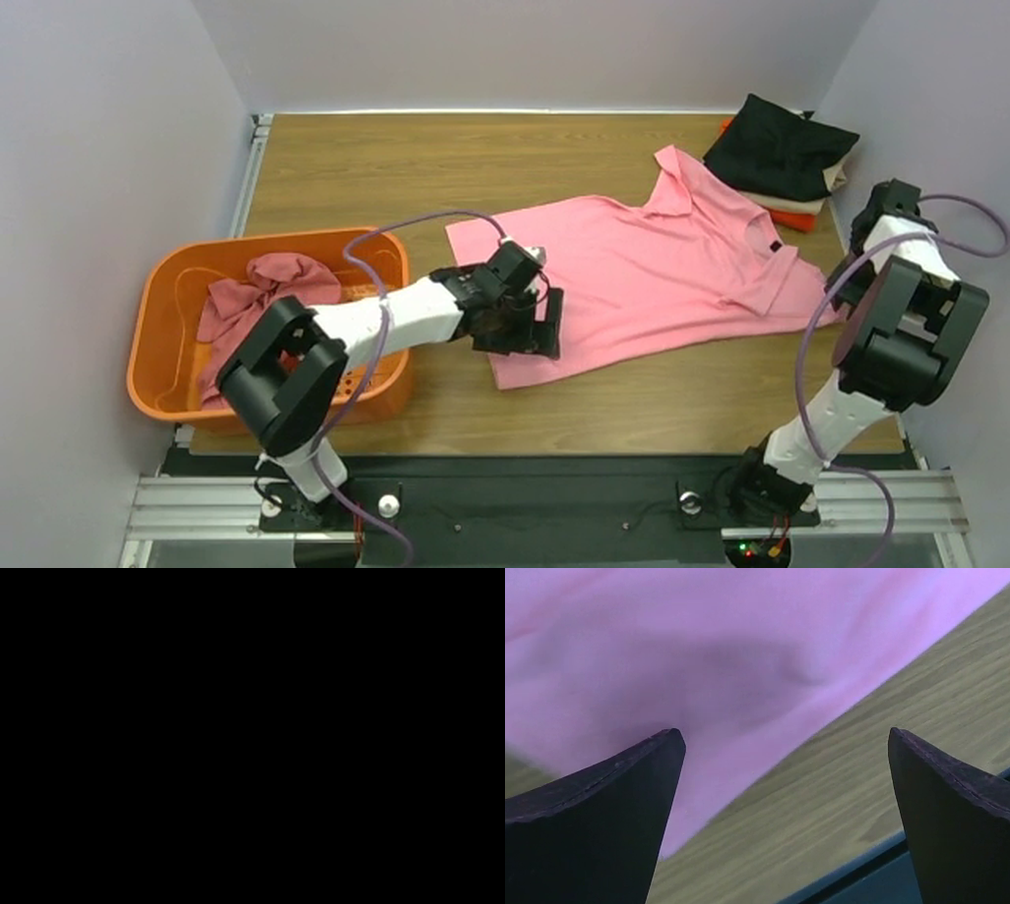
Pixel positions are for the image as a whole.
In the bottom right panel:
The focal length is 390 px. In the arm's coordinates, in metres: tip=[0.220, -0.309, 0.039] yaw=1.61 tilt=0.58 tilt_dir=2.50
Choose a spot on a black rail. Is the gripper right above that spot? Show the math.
Black rail: pixel (895, 877)
Where the gripper would land: (764, 707)
Offset right in the picture ≈ 0.096 m
Offset up in the picture ≈ -0.168 m
Picture right, in the arm's axes = (cos(yaw), sin(yaw)) = (cos(1.61), sin(1.61)) = (-0.039, 0.999)
Picture up, in the arm's axes = (-sin(yaw), cos(yaw)) = (-0.999, -0.039)
Move = offset right × picture right + offset up × picture up = 0.096 × (-0.039, 0.999) + (-0.168) × (-0.999, -0.039) = (0.164, 0.102) m
Goal = tip + move = (0.220, -0.309) + (0.164, 0.102) = (0.384, -0.207) m
Distance to move = √(0.164² + 0.102²) = 0.193 m
Lined up (within 0.02 m)? 0.193 ≥ 0.02, so no
